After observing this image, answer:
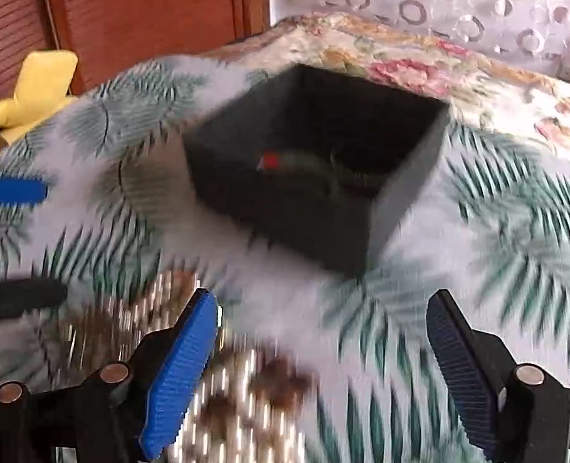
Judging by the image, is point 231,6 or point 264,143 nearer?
point 264,143

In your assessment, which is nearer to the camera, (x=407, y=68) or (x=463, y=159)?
(x=463, y=159)

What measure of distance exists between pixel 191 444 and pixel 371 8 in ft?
7.164

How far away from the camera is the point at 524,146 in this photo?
0.287 m

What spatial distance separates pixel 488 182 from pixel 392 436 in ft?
0.648

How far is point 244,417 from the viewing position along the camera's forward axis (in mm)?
151

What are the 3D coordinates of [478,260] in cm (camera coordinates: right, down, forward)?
(11.5, 1.9, 21.1)

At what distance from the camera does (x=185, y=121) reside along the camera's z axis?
0.345m

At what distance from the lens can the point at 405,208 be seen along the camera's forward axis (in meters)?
0.225

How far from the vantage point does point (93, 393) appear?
0.235 ft

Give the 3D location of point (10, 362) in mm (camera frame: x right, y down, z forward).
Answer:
(-167, 82, 180)

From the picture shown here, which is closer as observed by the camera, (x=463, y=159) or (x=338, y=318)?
(x=338, y=318)

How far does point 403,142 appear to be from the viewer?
0.264 metres

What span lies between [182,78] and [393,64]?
86.1 centimetres

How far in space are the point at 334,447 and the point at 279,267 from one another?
106 mm

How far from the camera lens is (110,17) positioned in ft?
2.714

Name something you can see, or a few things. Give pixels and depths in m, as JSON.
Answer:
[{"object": "yellow plush toy", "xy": [30, 97], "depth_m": 0.533}]

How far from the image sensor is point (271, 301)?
0.677ft
